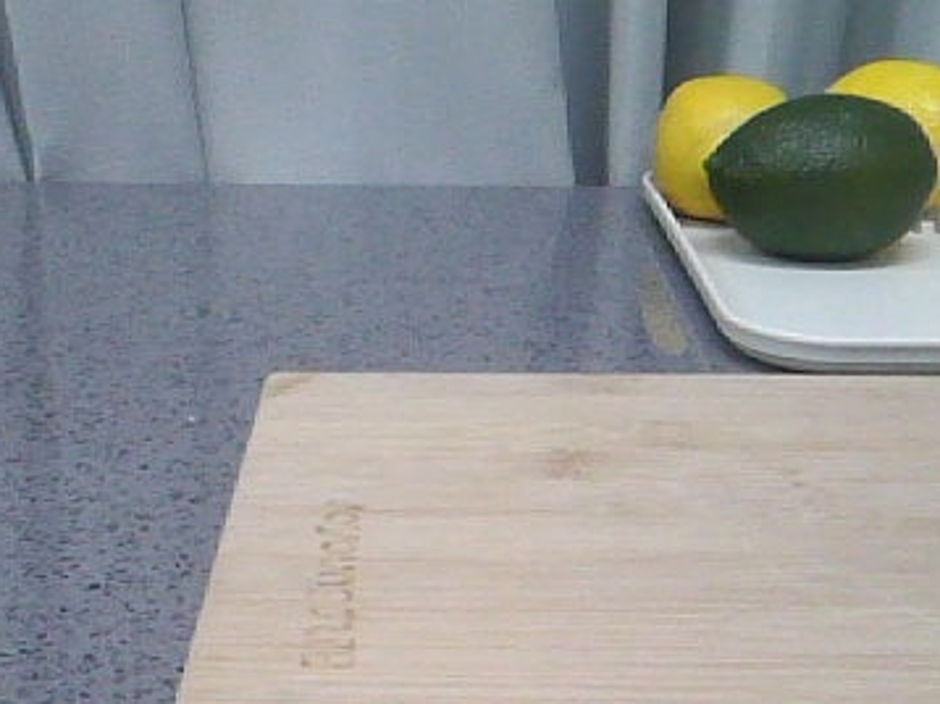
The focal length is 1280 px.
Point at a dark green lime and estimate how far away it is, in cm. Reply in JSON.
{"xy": [828, 174], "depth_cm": 49.1}
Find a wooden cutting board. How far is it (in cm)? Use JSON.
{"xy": [862, 665], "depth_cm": 24.1}
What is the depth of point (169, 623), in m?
0.28
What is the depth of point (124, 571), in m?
0.30
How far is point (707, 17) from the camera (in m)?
0.67
